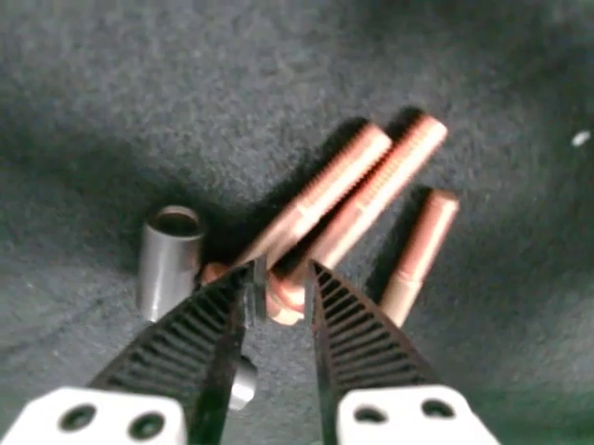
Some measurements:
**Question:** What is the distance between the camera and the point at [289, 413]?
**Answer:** About 17.8 cm from the camera.

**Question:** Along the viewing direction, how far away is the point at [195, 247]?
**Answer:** Approximately 12.6 cm.

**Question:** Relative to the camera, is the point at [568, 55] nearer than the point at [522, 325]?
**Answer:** Yes.

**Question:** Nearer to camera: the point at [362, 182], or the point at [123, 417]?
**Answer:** Should be the point at [123, 417].

